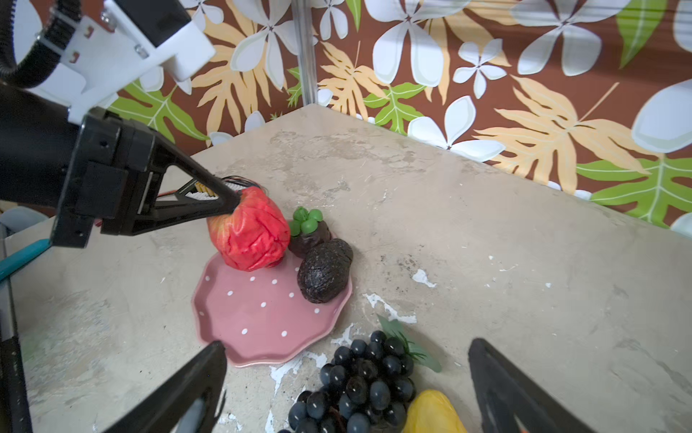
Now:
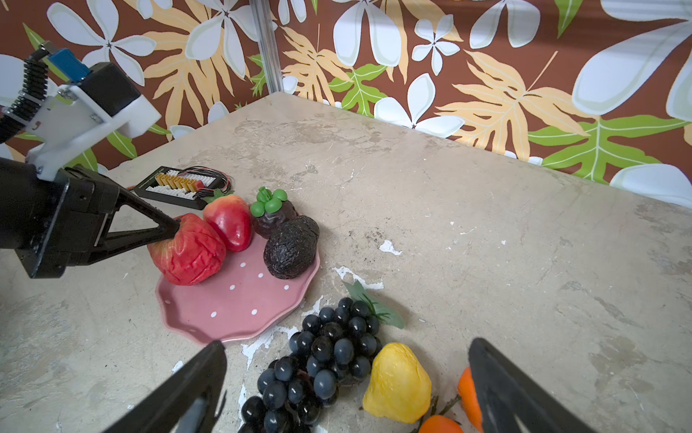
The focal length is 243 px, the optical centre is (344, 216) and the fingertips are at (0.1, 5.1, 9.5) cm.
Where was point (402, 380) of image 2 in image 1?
out of view
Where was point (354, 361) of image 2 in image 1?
[389, 407]
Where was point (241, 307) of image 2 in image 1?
[271, 327]
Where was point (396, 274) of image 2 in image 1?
[431, 308]
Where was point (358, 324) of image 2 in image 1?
[392, 363]
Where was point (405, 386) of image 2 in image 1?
out of view
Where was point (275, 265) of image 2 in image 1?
[309, 289]
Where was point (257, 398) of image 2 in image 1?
[287, 432]
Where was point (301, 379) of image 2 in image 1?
[333, 417]
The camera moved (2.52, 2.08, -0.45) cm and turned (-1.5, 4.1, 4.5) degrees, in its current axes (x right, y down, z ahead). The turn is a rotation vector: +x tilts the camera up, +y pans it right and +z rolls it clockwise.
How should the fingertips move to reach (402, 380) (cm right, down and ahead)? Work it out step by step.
In image 1: out of view, so can't triangulate
Depth by eye ≈ 19.5 cm
Right of the camera ≈ 4.6 cm
Down from the camera ≈ 12.3 cm
Offset = (right, down, depth) − fingertips = (4.6, 12.3, 19.5) − (0.1, 5.1, 9.5) = (4.5, 7.2, 10.0) cm
Between the fingers? no
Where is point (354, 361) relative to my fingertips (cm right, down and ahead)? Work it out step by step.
In image 1: (389, 407)
Lens distortion: small
With the camera's turn undone = (389, 407) rotated by (1.5, -4.1, -4.5) degrees = (385, 391)
Parallax in x = 385 − 354 = 31 px
Pixels from centre = 385 − 344 = 41 px
Depth = (focal length × move right − pixels from centre × move ahead) / parallax = (243 × 2.52 − 41 × (-0.45)) / 31 = (612.36 − (-18.45)) / 31 = 630.81 / 31 = 20.3 cm
Right of the camera ≈ 0.8 cm
Down from the camera ≈ 11.3 cm
Offset = (right, down, depth) − fingertips = (0.8, 11.3, 20.3) − (0.1, 5.1, 9.5) = (0.7, 6.2, 10.8) cm
Between the fingers? no
